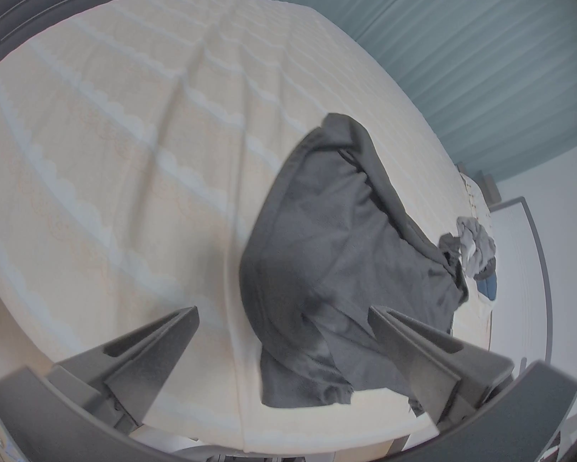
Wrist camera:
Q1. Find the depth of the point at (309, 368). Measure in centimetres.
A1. I'd say 13.5 cm.

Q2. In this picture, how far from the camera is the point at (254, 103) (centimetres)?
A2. Approximately 17.9 cm.

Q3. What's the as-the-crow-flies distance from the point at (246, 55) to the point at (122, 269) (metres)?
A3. Roughly 0.301 m in a straight line.

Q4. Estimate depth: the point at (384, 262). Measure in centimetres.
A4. Estimated at 21.8 cm.

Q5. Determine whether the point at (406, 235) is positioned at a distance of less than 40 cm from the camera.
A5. Yes

